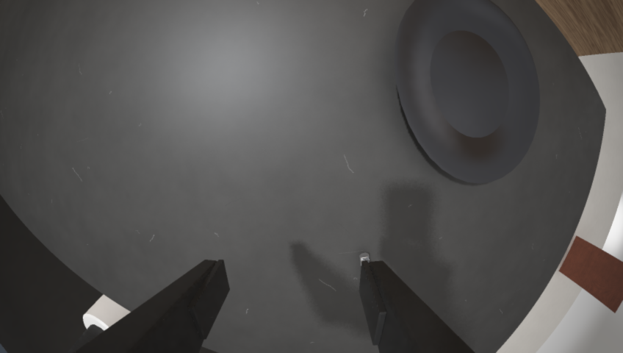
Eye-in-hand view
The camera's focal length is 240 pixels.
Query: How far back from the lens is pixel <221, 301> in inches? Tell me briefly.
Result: Somewhere near 3.3 in.
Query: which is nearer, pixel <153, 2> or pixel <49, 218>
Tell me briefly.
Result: Pixel <153, 2>, I think.
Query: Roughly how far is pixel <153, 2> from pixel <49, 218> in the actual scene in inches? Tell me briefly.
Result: About 11.8 in, straight-line.
